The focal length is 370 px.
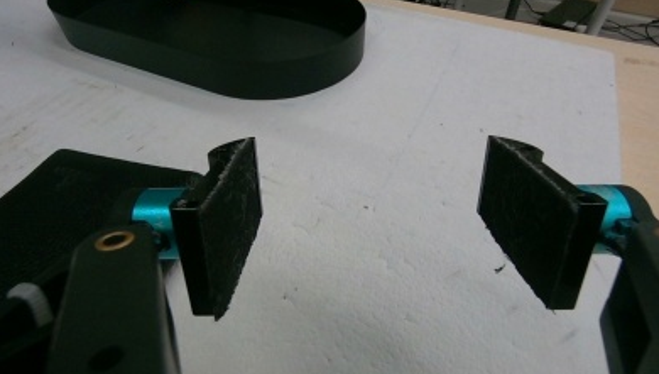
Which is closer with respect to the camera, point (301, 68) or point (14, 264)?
point (14, 264)

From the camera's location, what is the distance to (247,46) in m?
0.32

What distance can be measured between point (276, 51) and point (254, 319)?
9.14 inches

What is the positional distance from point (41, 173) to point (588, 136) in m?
0.32

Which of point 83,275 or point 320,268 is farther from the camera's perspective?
point 320,268

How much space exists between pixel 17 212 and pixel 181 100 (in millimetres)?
125

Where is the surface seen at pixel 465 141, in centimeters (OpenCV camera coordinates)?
(8.6, -2.9, 22.8)

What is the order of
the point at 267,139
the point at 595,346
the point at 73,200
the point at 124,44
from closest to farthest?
the point at 595,346 < the point at 73,200 < the point at 267,139 < the point at 124,44

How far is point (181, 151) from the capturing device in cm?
22.6

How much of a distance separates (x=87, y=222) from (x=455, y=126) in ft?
0.69

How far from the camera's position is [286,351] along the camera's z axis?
0.474 feet

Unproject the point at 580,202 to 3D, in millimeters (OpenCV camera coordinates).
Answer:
(51, 3, 72)

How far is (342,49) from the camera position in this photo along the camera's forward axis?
26.0 centimetres

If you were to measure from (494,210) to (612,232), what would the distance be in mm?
31

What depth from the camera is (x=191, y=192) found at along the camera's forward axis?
0.08 meters

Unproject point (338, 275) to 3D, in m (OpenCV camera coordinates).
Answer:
(0.004, 0.040, 0.167)

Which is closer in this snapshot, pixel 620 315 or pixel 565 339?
pixel 620 315

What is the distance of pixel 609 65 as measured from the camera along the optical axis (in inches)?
11.44

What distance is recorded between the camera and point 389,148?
0.738ft

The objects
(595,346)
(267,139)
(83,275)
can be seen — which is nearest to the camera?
(83,275)

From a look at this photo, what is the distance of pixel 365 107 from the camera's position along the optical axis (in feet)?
0.83

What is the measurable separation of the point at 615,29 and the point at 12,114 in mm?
2256

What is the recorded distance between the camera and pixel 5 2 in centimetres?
39.7
